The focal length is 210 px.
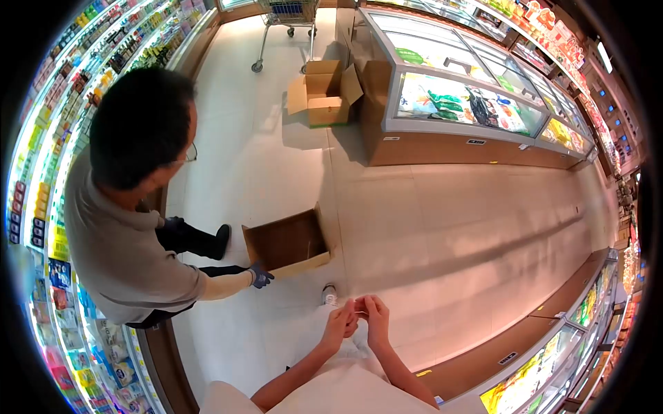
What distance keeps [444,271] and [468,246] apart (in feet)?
0.979

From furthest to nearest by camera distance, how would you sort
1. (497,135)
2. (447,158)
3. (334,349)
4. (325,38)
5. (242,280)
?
(325,38)
(447,158)
(497,135)
(242,280)
(334,349)

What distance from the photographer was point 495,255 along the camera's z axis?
1.411 m

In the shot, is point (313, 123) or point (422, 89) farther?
point (313, 123)

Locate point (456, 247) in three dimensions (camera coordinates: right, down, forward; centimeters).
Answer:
(92.4, 26.3, 134.5)

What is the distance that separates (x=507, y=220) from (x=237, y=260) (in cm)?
219.4

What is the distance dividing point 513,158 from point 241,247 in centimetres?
235.7

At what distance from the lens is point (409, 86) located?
100.4cm

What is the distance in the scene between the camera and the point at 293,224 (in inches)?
48.42

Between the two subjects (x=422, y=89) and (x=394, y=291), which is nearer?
(x=422, y=89)

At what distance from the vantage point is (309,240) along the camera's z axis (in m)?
1.329

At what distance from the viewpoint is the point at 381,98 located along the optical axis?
128.6 cm

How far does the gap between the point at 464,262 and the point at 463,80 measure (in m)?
1.237

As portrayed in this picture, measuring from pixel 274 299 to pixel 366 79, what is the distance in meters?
1.676

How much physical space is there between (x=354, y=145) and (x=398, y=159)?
0.348 m

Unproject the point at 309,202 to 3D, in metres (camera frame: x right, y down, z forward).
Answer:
(-0.136, -0.059, 1.378)

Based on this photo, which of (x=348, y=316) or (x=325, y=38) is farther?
(x=325, y=38)

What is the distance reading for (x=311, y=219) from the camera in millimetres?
1271

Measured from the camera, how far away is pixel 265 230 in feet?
3.677

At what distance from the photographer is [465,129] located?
1.129 m

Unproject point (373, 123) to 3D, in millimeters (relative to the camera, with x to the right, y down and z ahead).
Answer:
(285, -585, 1300)

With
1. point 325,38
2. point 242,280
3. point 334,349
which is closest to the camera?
point 334,349

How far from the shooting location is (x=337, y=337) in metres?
0.364
